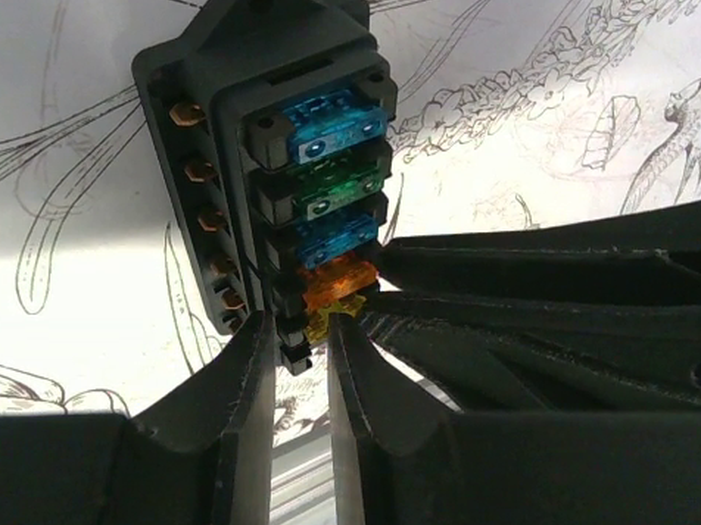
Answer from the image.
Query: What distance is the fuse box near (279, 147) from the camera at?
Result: approx. 10.1 centimeters
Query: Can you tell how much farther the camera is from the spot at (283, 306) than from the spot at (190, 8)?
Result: approx. 2.3 centimeters
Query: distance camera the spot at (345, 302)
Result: approx. 14.4 centimeters
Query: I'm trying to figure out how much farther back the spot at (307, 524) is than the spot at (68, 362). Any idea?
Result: approx. 22.1 centimeters
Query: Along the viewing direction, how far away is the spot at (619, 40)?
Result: approx. 20.9 centimeters
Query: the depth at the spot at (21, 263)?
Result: approx. 12.5 centimeters
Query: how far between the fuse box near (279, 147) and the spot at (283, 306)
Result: approx. 4.3 centimeters
